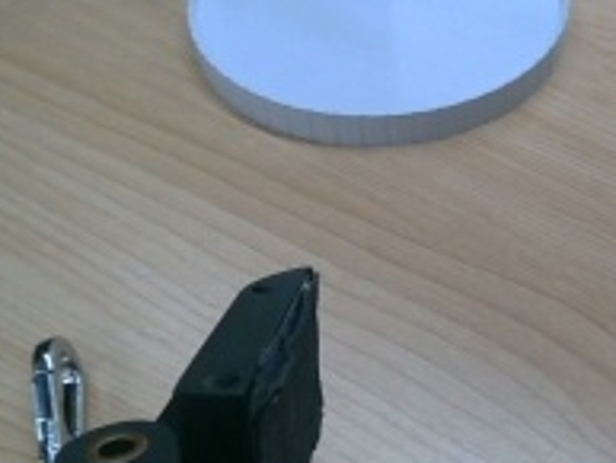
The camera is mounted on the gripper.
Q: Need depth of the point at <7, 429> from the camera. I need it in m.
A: 0.220
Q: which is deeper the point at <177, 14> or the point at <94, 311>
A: point at <177, 14>
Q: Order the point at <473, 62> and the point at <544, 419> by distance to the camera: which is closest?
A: point at <544, 419>
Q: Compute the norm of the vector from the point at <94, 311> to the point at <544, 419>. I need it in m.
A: 0.150
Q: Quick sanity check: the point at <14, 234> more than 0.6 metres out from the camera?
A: nope
